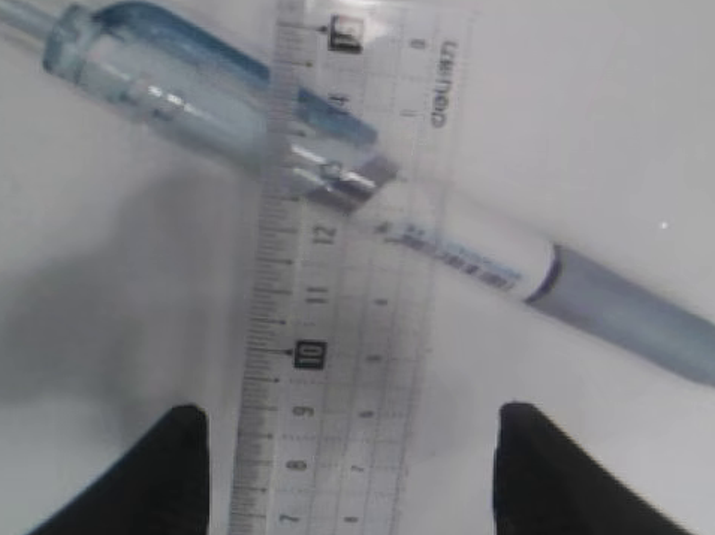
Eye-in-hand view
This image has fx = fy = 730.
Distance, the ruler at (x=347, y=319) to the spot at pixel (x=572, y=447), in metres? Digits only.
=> 0.042
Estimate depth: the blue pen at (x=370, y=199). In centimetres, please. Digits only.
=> 11.8
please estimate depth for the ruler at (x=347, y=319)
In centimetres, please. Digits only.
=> 12.5
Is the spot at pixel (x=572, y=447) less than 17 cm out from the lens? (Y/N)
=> Y
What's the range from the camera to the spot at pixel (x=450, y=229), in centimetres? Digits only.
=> 12.1
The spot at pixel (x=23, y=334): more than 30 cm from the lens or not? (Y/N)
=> N
